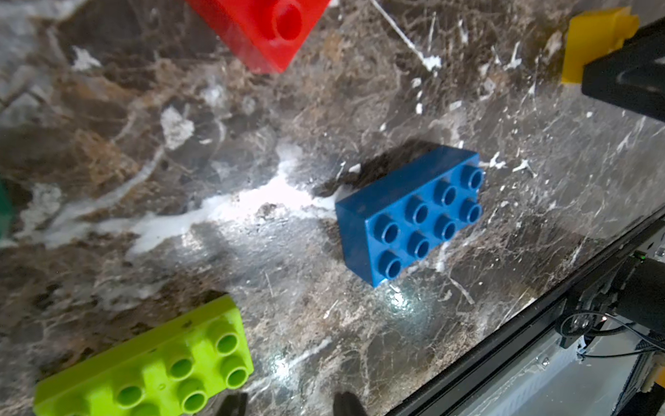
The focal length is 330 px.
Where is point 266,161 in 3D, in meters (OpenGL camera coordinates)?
(-0.024, 0.015, -0.113)

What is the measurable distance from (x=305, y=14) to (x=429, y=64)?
0.258 feet

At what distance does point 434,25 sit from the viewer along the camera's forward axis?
141 mm

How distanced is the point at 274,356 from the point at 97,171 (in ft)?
0.332

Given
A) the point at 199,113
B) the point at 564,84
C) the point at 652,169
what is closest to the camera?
the point at 199,113

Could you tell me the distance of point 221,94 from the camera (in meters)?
0.097

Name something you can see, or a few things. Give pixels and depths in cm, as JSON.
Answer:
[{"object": "lime-green studded brick", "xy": [144, 387], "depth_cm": 9.5}, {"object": "blue studded brick", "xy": [409, 219], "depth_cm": 13.5}]

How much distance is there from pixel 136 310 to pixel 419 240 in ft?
0.360

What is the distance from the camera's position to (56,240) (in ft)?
0.265

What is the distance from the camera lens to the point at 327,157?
128 millimetres

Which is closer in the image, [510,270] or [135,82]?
[135,82]

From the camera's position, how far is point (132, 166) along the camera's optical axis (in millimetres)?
87

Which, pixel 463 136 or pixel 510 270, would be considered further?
pixel 510 270

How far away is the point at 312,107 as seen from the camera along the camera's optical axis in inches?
4.65

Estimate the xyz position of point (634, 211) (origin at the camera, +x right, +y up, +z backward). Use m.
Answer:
(0.304, -0.005, -0.382)

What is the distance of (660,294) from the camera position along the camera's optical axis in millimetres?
360

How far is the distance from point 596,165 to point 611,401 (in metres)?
0.656

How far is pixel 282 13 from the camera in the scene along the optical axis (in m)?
0.081
